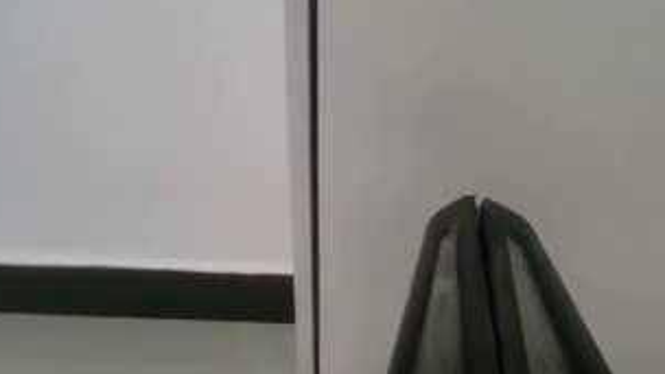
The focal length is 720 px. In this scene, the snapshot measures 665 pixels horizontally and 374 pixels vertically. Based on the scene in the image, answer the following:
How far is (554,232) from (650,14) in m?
0.108

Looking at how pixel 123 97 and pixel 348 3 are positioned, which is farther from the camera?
pixel 123 97

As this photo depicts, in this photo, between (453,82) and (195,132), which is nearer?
(453,82)

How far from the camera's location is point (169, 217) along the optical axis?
68.6cm

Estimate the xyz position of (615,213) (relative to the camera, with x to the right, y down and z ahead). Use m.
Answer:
(0.130, 0.012, 0.314)

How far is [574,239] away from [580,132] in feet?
0.200

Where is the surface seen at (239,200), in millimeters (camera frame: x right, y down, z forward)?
(-82, 13, 669)

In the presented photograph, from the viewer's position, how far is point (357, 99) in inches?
11.00

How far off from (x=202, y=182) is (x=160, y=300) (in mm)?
154

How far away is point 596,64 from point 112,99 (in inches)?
17.46

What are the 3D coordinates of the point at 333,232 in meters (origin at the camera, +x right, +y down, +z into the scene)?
(0.001, 0.021, 0.322)

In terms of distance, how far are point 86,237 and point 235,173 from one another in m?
0.168

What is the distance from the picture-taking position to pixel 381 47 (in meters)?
0.266

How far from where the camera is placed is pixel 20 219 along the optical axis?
0.700 m

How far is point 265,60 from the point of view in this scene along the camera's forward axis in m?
0.580

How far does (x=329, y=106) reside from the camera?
28.2 centimetres

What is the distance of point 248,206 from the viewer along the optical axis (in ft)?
2.210

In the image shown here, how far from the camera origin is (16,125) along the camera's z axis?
2.086 ft

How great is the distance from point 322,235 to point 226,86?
30.4 centimetres

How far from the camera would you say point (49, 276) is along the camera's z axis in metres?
0.731
